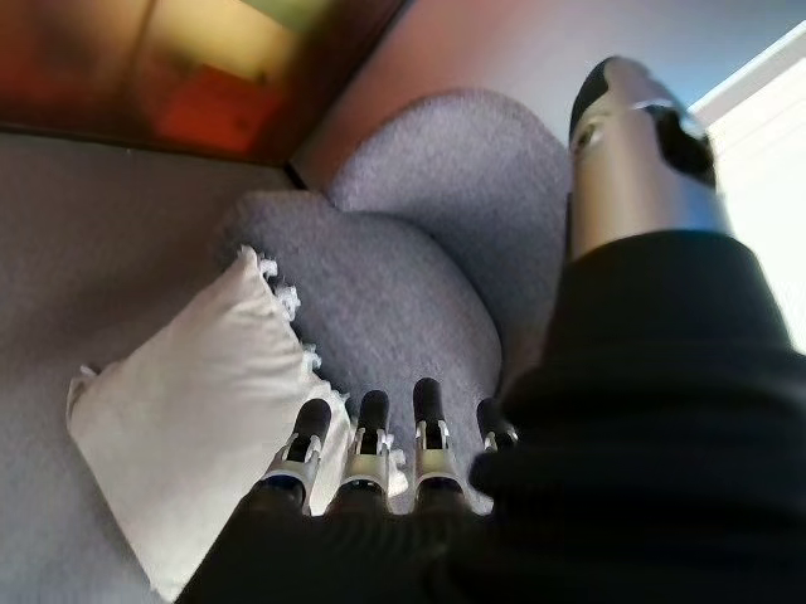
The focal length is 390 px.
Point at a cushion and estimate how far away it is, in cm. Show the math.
Position in the image: (200, 410)
Edge pixels: (104, 500), (307, 350)
Span in the image = √((307 − 104)² + (500 − 350)²) = 252 px
True span ≈ 32.2 cm
Distance from the camera = focal length × true span ÷ span in the image = 390 × 32.2 ÷ 252 = 49.8 cm
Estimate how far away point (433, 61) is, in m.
1.084
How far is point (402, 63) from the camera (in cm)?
112.1
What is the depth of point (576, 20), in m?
0.920
